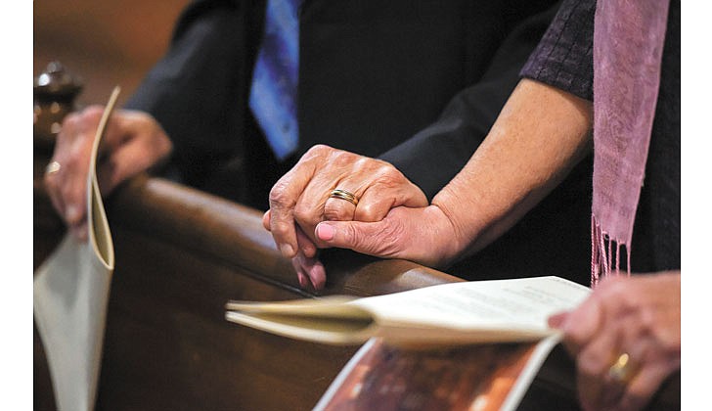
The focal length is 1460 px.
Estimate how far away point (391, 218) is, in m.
1.120
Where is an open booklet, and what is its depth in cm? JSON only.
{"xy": [422, 314], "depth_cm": 86.4}
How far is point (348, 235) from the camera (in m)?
1.095
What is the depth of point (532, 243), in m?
1.265
